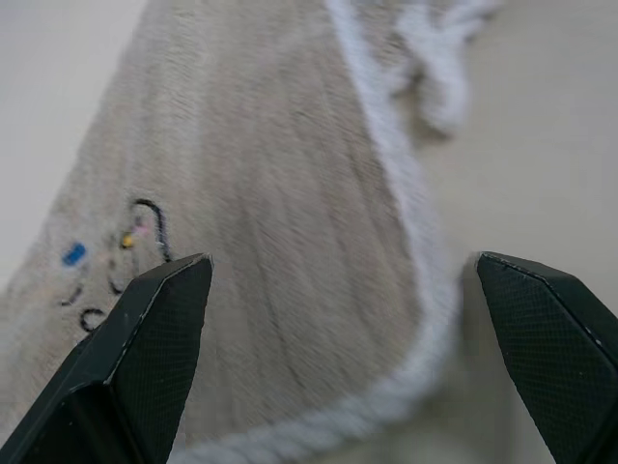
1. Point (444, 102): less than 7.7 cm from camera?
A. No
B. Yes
A
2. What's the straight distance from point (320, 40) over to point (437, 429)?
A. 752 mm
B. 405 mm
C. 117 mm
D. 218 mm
C
